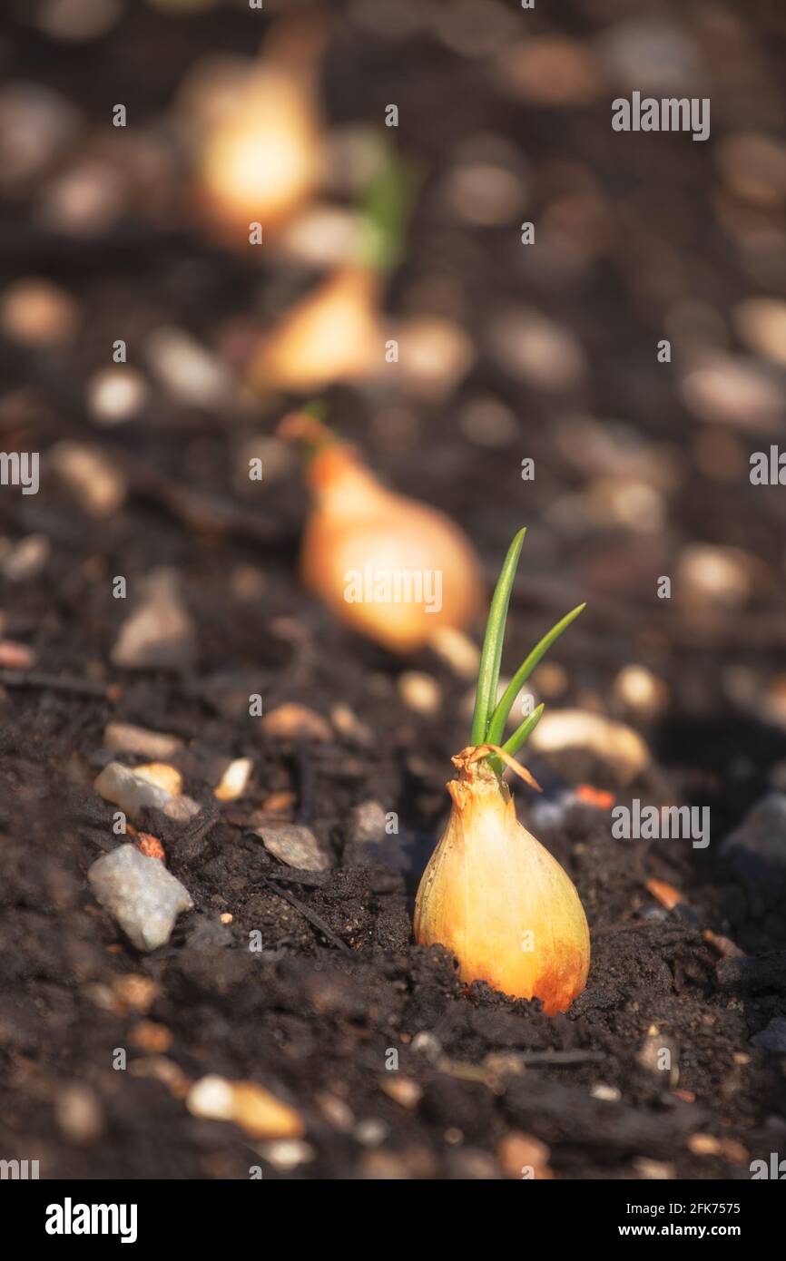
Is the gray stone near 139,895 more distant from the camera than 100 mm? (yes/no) Yes.
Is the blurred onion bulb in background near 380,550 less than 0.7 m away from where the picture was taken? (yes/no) Yes.
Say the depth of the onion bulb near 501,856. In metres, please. Approximately 0.210 m.
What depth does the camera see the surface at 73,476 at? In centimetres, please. Around 30.0 cm.
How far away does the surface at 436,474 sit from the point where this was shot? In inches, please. That's 13.3 in.
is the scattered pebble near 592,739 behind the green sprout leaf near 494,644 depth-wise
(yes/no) Yes.
